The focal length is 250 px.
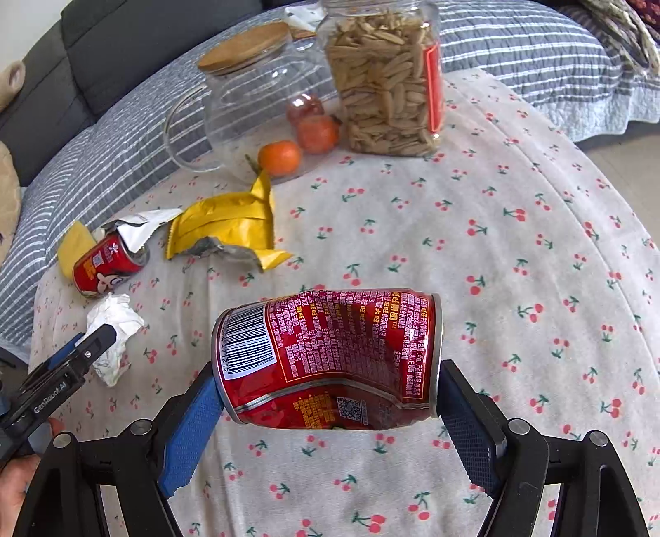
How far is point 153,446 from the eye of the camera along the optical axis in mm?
62

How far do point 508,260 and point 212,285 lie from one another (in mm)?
218

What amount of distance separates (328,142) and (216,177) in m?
0.13

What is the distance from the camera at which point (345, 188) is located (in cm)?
24.2

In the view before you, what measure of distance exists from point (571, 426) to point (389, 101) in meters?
0.25

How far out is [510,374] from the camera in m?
0.14

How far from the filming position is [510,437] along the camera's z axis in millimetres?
64

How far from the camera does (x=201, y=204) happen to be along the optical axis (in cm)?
26.7

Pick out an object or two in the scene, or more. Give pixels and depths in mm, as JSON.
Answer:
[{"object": "dented red can", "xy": [330, 355], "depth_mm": 100}, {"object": "wooden lid", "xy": [246, 48], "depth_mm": 174}, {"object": "seed jar", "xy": [387, 79], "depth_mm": 184}, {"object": "cherry-print table", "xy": [515, 231], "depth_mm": 185}]

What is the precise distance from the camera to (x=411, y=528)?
118 mm

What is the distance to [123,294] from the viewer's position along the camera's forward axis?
245mm

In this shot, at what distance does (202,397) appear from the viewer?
8.8 cm

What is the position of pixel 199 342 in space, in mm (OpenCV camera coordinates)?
(-98, 48, 208)

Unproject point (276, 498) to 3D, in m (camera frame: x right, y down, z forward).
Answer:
(-0.032, 0.129, 0.142)

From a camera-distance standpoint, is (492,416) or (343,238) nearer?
(492,416)

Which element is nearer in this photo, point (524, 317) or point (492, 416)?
point (492, 416)

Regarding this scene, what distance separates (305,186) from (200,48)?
1.892ft

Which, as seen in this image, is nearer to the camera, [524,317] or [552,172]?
[524,317]
